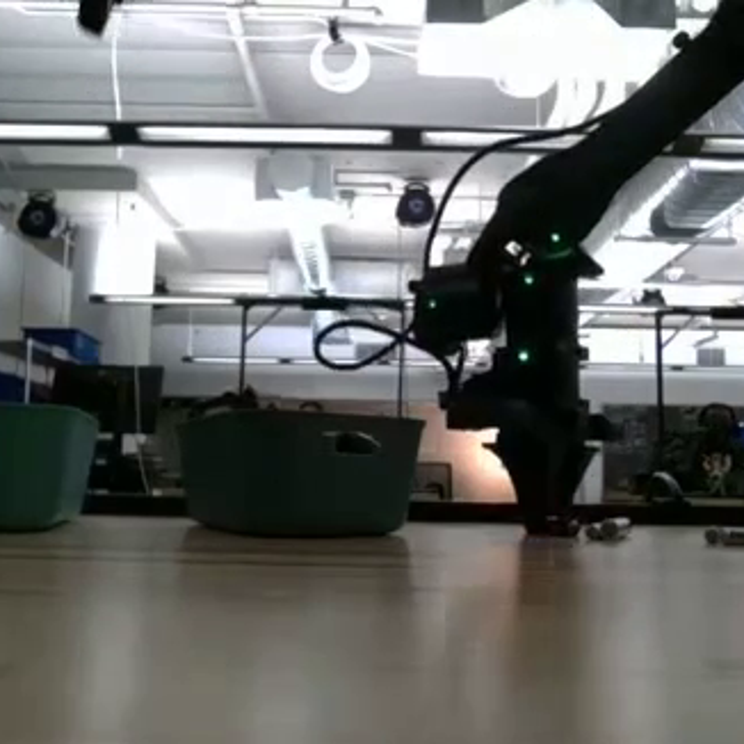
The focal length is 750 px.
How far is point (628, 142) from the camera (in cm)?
54.7
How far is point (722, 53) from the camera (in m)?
0.513
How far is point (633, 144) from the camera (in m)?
0.544
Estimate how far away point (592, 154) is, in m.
0.561
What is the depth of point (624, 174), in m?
0.563
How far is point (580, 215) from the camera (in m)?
0.569
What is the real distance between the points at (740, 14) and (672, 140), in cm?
8.8
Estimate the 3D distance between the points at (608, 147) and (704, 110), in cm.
7.2
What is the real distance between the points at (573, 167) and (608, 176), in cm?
2.8
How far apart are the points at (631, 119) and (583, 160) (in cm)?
4.3
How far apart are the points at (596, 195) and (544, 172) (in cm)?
4.3
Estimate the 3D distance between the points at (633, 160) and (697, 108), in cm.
5.5
